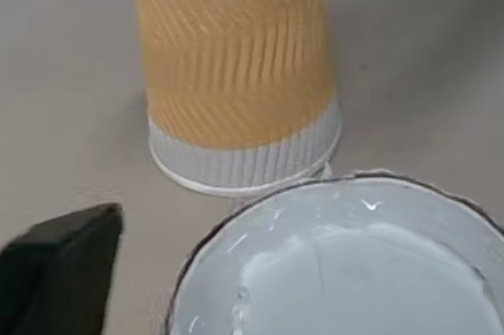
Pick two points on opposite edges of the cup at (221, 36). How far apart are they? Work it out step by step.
Actual size: about 5.8 cm
Edge pixels: (142, 47), (325, 23)
Apparent size = sqrt((325 - 142)^2 + (47 - 23)^2) = 185 px
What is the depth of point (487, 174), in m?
0.216
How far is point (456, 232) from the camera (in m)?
0.092
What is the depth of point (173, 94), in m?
0.201
